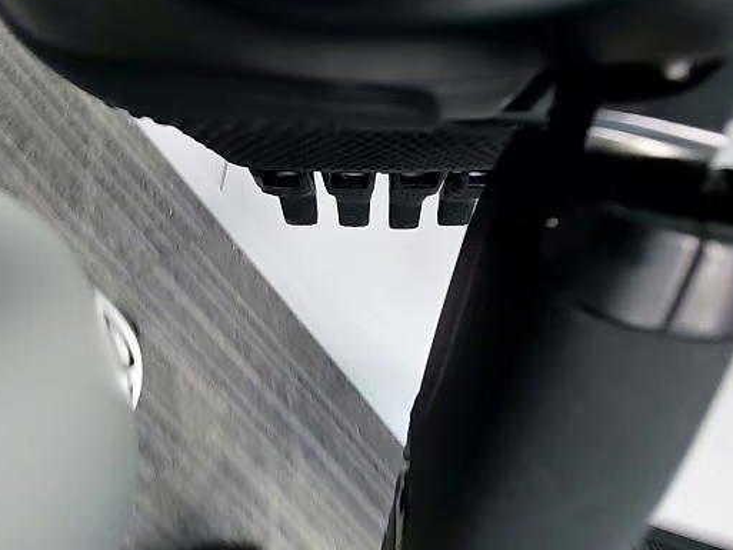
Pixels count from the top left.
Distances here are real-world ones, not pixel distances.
- How much distance lies between the spot at pixel (526, 123) and the spot at pixel (402, 23), point to point? No need to be exact. Spell it out.
- two centimetres
- Are the camera and the spot at pixel (90, 203) more than 100 centimetres apart? Write 1 for yes and 0 for no.
- 0
- please estimate depth for the spot at pixel (190, 383)
No need to be exact. Spell it out.
- fifty-five centimetres
- Find the distance between the spot at pixel (90, 203) and the spot at pixel (173, 306). No need to be exact. Spell it out.
- sixteen centimetres
- What's the distance from my viewpoint to the spot at pixel (526, 123)? No need to be exact. Spell it out.
- five centimetres
- Based on this photo, what's the distance between the spot at pixel (367, 447) and the spot at pixel (190, 383)? No need to be exact. Spell it out.
- twenty-seven centimetres
- Figure out whether the spot at pixel (173, 306) or the spot at pixel (402, 23) is nearer the camera.
- the spot at pixel (402, 23)
- please estimate depth for the spot at pixel (367, 447)
No need to be exact. Spell it out.
- sixty-three centimetres
